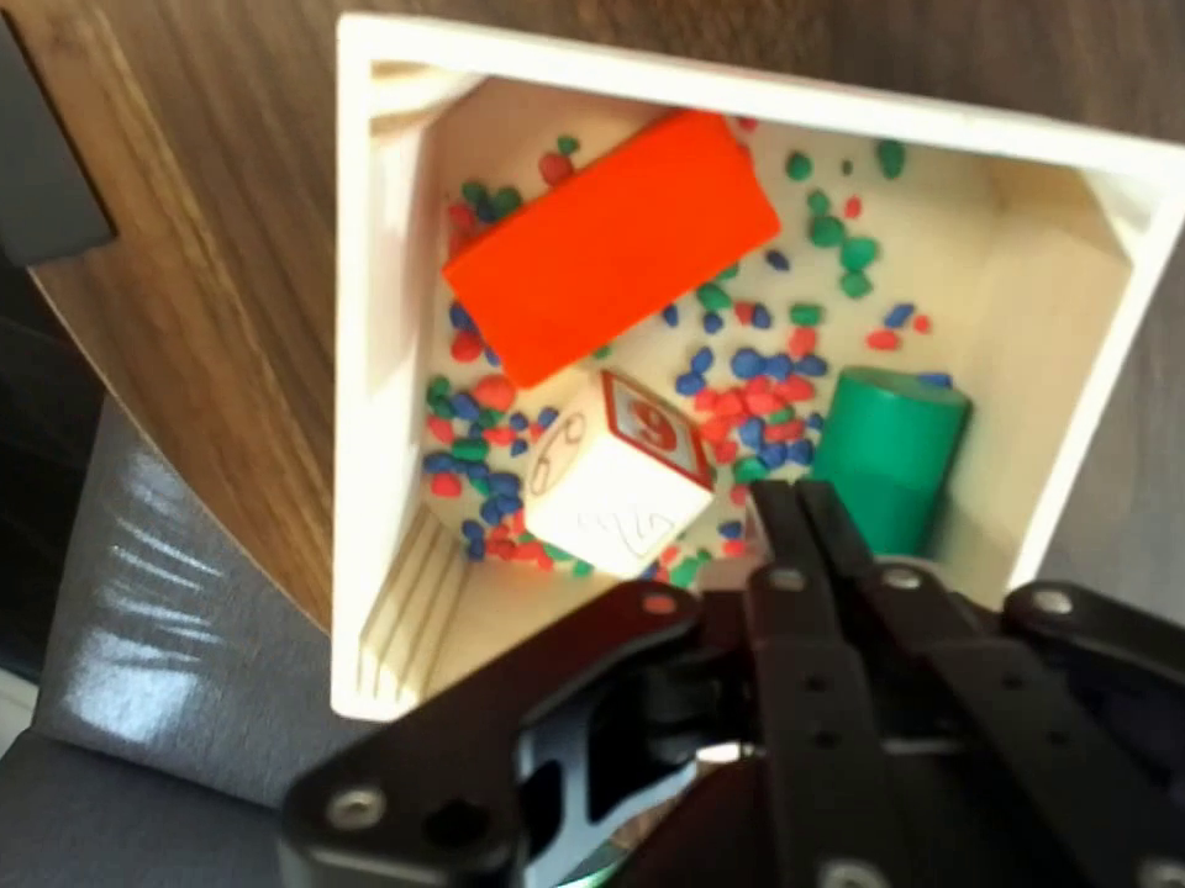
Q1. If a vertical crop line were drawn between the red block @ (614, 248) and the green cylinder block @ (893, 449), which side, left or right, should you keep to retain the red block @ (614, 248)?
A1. Left

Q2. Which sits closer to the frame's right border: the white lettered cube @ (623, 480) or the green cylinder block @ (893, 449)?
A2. The green cylinder block

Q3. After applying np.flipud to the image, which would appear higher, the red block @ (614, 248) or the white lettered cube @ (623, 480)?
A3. The white lettered cube

